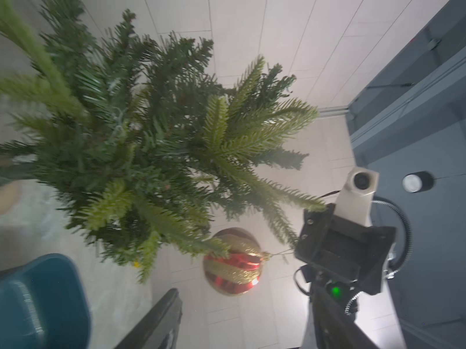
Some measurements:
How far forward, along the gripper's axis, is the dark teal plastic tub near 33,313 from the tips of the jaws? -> 0.104 meters from the fingertips.
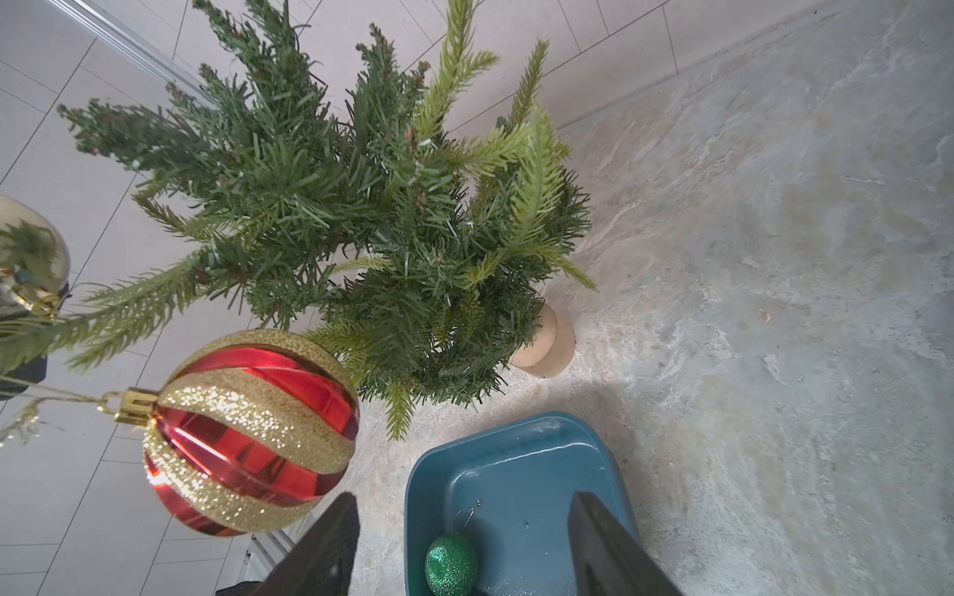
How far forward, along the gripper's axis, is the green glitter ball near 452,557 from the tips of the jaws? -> 0.150 meters from the fingertips.
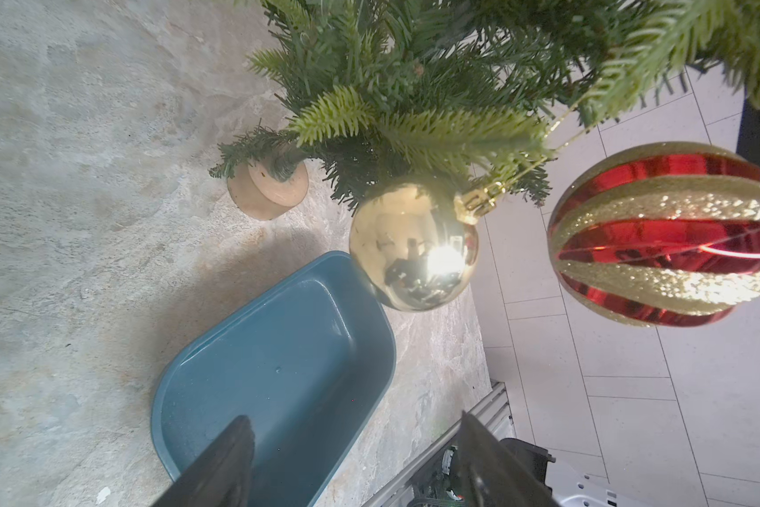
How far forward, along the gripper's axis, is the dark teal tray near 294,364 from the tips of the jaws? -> 0.182 meters from the fingertips.
